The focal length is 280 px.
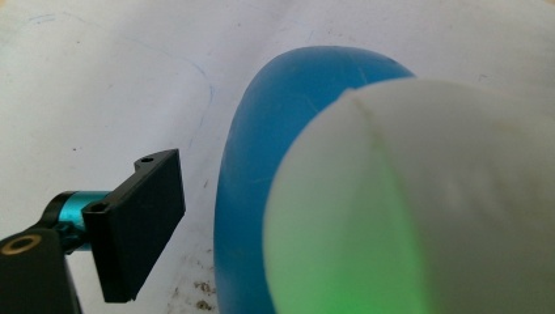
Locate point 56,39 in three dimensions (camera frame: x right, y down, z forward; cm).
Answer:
(-18.4, -9.8, 23.6)

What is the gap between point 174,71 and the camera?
23.3cm

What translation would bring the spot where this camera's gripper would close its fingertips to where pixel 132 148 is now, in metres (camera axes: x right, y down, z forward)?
(-0.120, -0.013, 0.104)

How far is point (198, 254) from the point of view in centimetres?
19.9

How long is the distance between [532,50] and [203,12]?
0.293 m

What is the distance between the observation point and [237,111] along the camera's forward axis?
9.5 cm

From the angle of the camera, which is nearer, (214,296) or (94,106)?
(214,296)

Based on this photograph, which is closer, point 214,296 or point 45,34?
point 214,296

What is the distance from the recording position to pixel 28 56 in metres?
0.231

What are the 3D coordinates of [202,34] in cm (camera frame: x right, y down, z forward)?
(-6.3, -10.4, 24.2)

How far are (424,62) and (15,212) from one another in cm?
34.1

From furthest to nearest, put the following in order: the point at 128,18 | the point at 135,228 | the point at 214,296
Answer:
the point at 128,18 → the point at 214,296 → the point at 135,228

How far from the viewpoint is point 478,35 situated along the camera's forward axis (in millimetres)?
252

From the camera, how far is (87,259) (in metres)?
0.196

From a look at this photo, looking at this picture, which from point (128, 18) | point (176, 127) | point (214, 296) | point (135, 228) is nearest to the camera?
point (135, 228)

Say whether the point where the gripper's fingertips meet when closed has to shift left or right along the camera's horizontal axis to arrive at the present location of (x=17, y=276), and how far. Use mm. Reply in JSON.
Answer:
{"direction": "left", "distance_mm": 62}

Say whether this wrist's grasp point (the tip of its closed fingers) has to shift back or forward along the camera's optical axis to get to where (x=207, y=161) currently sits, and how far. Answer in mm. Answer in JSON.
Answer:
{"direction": "forward", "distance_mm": 103}

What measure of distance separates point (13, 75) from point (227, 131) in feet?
0.588

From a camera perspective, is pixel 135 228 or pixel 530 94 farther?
pixel 530 94

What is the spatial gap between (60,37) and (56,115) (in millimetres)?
71

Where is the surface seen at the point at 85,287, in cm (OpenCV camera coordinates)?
(-12.9, 8.9, 19.1)

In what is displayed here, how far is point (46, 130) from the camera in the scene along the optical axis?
8.55 inches

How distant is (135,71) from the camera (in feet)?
0.759

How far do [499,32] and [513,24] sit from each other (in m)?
0.017

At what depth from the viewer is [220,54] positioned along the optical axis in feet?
0.781

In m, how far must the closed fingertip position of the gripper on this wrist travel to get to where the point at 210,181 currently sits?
0.117

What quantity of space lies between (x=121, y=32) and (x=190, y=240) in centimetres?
18.4
